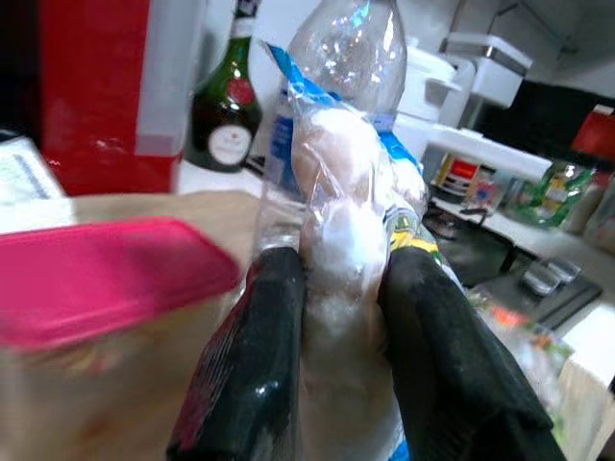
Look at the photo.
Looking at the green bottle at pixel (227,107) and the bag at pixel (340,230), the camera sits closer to the bag.
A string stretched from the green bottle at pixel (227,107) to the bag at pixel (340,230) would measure 449 millimetres.
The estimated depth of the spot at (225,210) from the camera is 389 millimetres.
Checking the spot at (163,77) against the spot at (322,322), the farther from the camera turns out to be the spot at (163,77).
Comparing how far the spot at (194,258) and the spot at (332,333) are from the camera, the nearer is the spot at (332,333).
